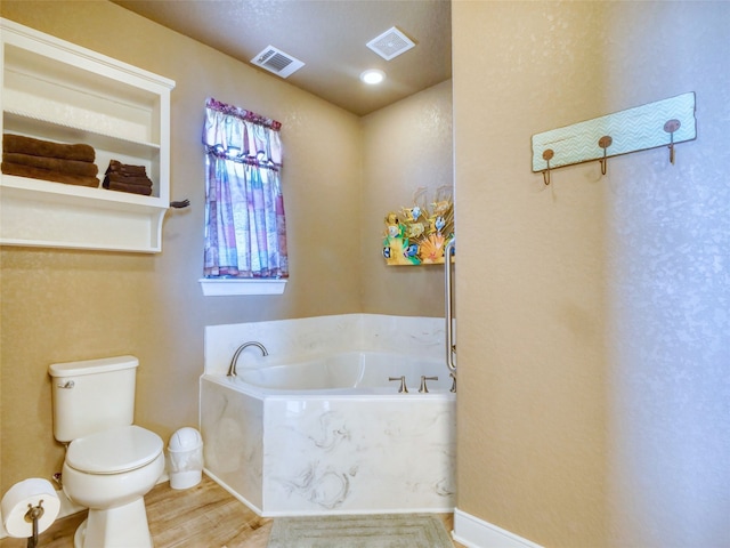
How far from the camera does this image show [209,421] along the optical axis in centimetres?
224

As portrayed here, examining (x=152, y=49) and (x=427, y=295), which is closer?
(x=152, y=49)

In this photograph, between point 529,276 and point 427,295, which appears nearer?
point 529,276

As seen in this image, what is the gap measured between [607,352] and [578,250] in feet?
1.20

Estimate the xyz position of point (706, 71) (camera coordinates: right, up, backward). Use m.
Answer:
(1.04, 0.61, -1.15)

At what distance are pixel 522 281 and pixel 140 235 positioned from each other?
201cm

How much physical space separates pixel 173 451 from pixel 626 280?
2314 millimetres

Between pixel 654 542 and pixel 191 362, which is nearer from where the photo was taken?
pixel 654 542

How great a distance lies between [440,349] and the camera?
274 centimetres

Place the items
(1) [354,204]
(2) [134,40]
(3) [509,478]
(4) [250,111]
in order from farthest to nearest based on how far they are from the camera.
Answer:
(1) [354,204] → (4) [250,111] → (2) [134,40] → (3) [509,478]

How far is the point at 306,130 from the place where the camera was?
2965mm

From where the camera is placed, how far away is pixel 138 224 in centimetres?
213

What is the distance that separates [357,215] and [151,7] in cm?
192

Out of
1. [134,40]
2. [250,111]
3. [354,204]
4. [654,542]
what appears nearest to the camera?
[654,542]

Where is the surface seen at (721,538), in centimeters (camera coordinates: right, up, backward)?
(105, -78, -112)

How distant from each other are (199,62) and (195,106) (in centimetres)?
29

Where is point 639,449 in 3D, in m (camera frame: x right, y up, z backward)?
(0.90, -0.58, -1.25)

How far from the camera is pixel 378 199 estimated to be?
323 cm

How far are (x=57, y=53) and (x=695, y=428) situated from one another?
2.90 m

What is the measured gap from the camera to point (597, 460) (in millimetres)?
1325

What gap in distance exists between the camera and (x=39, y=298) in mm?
1789

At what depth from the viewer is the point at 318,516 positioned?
1821 millimetres

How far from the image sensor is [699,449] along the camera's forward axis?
3.79 feet
